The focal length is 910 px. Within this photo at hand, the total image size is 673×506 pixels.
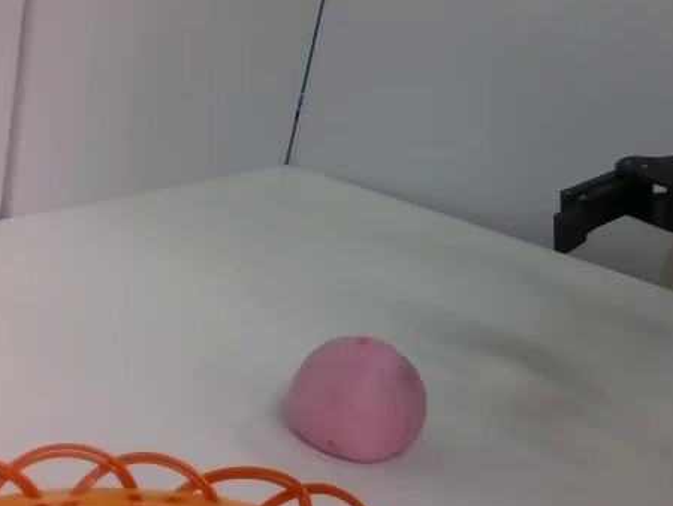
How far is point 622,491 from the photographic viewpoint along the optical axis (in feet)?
1.456

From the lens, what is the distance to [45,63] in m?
0.588

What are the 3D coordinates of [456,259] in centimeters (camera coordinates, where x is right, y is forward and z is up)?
(9.9, 75.3, -0.6)

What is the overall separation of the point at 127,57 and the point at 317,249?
0.197 meters

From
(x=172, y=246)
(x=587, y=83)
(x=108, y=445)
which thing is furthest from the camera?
(x=587, y=83)

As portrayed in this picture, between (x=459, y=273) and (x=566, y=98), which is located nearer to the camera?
(x=459, y=273)

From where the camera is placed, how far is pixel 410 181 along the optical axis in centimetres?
90.1

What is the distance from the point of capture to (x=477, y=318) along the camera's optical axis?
0.630 metres

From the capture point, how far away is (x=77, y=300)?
19.97 inches

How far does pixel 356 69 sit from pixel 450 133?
0.112 meters

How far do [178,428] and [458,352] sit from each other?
217 millimetres

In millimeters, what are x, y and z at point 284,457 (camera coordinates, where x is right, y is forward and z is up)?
(-23, 402, -90)

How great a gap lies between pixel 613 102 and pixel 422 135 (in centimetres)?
17.6

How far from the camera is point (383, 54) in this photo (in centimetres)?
88.2

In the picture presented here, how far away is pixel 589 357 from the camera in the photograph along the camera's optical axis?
1.990 feet

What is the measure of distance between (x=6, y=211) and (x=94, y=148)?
0.086 meters

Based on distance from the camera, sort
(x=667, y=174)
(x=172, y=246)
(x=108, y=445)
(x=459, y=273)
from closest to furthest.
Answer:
(x=108, y=445), (x=667, y=174), (x=172, y=246), (x=459, y=273)

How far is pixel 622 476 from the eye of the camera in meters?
0.457

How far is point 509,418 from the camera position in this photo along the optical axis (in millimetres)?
492

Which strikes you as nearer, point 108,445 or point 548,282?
point 108,445

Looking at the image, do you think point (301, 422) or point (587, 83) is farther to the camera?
point (587, 83)

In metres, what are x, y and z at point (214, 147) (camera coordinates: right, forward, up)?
(-0.108, 0.802, 0.093)

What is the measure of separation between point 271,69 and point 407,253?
0.233 m
